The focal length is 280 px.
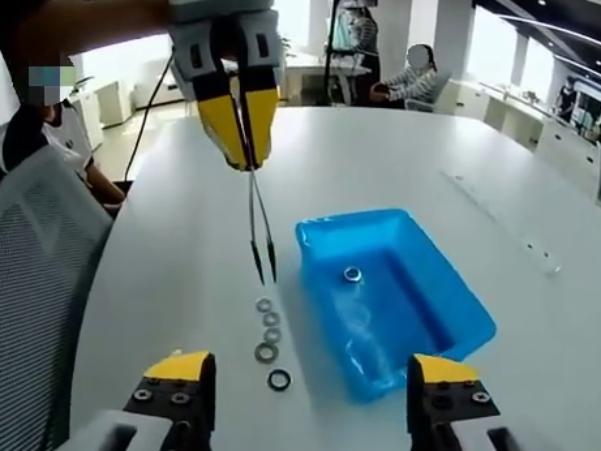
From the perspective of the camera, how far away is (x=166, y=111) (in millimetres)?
3495

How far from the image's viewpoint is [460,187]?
1.440ft

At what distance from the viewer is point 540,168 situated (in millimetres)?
592

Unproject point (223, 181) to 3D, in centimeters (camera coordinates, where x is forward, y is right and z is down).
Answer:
(42.3, -12.2, -7.0)

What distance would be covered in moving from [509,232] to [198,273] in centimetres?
43.8

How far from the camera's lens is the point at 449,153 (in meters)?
0.570

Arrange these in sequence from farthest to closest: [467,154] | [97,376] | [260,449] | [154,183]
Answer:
[467,154] > [154,183] > [97,376] > [260,449]

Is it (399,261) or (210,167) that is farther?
(210,167)

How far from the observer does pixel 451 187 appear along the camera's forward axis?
1.434 feet

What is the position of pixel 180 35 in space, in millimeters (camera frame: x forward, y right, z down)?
(149, -87, -135)

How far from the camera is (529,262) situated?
28.8 cm

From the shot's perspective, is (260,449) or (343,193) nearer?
(260,449)

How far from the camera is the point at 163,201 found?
378 millimetres

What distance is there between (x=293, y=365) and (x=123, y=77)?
475.5 centimetres

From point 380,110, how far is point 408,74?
5.305 feet

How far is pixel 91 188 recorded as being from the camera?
79.1cm

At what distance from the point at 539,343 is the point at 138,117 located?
462.6 cm

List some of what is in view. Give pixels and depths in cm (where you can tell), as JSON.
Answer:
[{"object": "tweezers", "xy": [260, 261]}, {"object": "container", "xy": [417, 308], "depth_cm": 23.9}]
